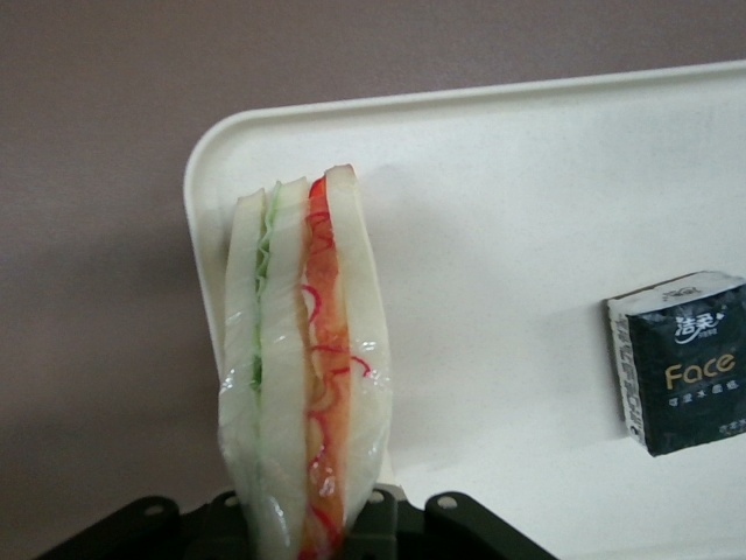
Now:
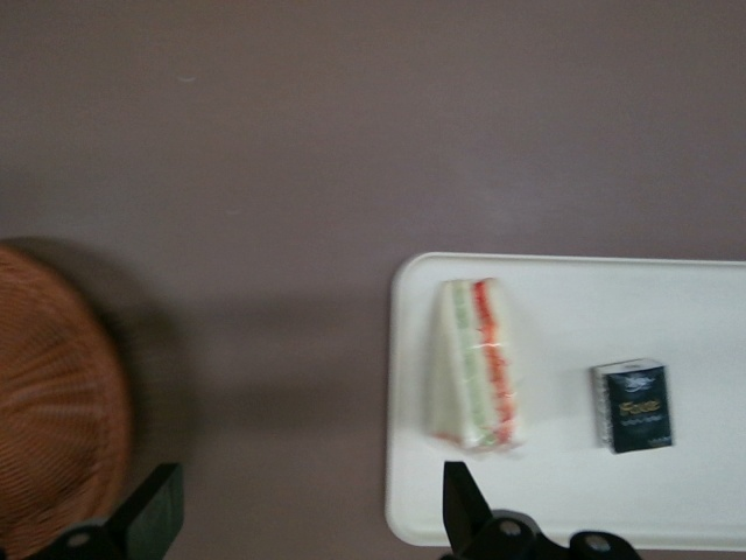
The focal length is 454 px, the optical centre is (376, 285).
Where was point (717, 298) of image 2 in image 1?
out of view
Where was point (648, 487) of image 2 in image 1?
[712, 488]
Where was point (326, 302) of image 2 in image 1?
[69, 250]
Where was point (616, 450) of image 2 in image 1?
[656, 450]
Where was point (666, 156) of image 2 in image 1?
out of view
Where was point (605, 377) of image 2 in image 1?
[631, 320]
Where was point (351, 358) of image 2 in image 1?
[144, 349]
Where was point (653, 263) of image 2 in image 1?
[714, 73]
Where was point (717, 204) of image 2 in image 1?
out of view
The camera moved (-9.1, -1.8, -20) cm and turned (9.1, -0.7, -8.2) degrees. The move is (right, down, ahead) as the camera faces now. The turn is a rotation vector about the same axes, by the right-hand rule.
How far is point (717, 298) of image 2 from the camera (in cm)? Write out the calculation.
In image 1: out of view, so can't triangulate
Depth ≈ 40.8 cm
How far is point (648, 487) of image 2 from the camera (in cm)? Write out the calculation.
In image 1: (712, 488)
Lens distortion: small
With the camera's turn undone = (712, 488) rotated by (-9.1, 0.7, 8.2) degrees = (714, 638)
Parallax in y = 638 - 487 = 151 px
Pixels from centre = 638 - 285 = 353 px
Depth = (focal length * move down - pixels from centre * move ahead) / parallax = (454 * (-1.8) - 353 * (-20)) / 151 = (-817.2 - (-7060)) / 151 = 6242.8 / 151 = 41.3 cm
